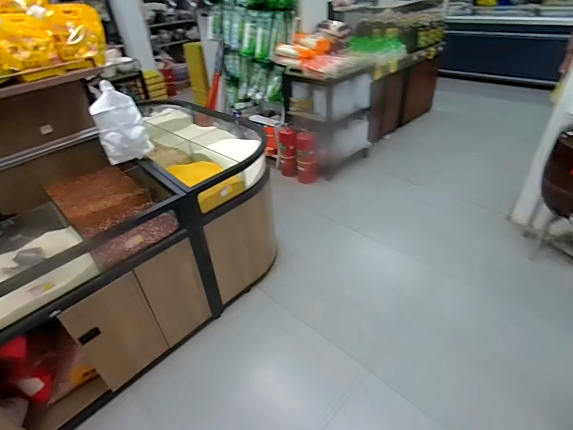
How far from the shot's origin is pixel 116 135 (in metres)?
1.384

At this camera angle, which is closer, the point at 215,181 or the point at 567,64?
the point at 215,181

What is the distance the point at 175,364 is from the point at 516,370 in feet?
5.321

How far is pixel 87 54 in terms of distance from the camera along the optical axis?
1.299m

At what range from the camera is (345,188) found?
275.0 cm

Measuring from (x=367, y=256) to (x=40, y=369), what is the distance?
2.078 metres

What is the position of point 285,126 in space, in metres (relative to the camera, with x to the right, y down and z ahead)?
(-0.009, -0.711, 2.710)

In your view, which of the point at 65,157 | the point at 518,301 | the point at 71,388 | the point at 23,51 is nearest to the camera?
the point at 23,51

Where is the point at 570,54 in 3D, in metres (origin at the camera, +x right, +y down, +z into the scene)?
(1.387, -0.783, 1.699)

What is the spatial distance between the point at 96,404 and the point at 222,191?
1.066 m

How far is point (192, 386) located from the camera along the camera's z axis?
1.531m

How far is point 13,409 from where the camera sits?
1.369 m

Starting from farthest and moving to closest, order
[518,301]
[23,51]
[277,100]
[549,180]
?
1. [277,100]
2. [518,301]
3. [549,180]
4. [23,51]

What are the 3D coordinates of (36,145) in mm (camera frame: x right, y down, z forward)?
(-1153, -319, 1534)

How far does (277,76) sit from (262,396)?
2.192 metres

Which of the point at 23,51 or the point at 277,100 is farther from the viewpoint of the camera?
the point at 277,100

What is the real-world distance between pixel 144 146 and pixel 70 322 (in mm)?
768

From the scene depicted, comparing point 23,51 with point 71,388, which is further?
point 71,388

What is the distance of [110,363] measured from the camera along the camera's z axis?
1433mm

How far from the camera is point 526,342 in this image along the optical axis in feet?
6.031

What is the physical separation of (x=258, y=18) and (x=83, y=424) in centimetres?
267.0

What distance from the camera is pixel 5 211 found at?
58.47 inches

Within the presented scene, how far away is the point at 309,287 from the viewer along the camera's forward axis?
1.994m
